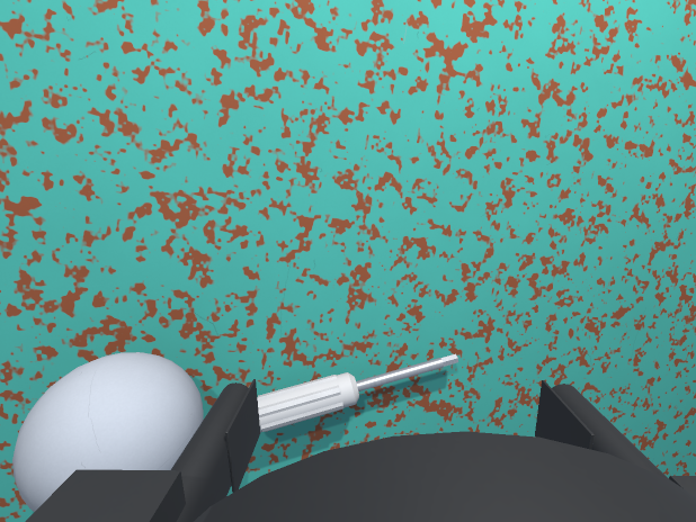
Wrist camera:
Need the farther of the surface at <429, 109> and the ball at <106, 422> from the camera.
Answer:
the surface at <429, 109>
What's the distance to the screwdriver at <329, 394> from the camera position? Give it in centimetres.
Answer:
18.1 cm
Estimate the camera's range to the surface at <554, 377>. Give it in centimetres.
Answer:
22.9 cm
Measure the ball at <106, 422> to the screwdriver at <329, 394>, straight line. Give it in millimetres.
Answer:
98 mm
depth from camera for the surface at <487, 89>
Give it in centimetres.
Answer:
18.7 cm
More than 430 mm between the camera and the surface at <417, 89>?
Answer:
no
